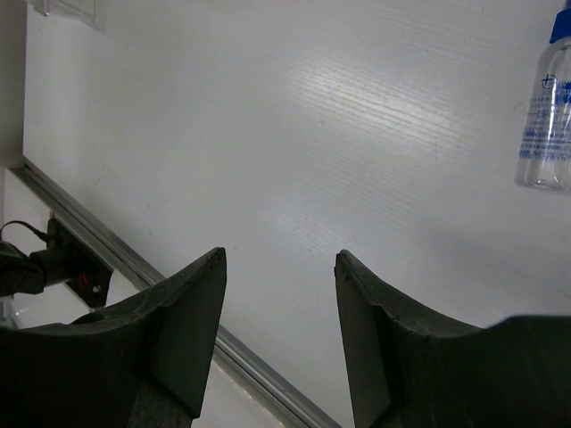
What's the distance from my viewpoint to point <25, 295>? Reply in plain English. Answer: The depth is 30.9 inches.
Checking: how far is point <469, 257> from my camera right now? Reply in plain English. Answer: I'd say 10.7 inches.
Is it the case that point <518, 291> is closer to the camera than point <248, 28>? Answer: yes
